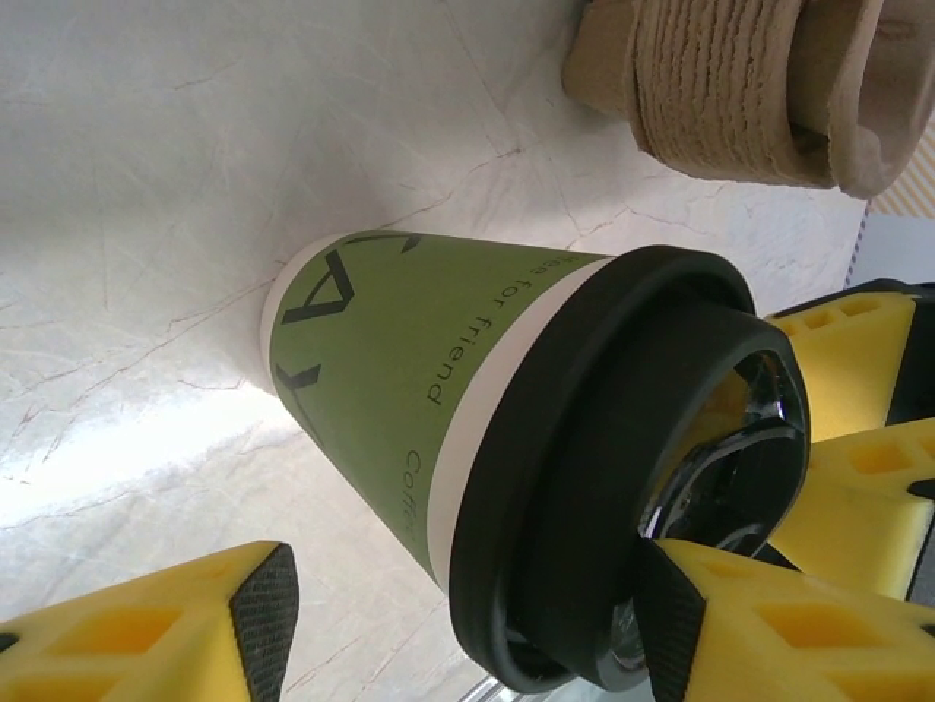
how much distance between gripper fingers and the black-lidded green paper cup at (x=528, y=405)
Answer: 3.1 cm
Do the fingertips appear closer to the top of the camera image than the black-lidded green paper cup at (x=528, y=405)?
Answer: no
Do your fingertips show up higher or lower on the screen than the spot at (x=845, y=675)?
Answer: higher
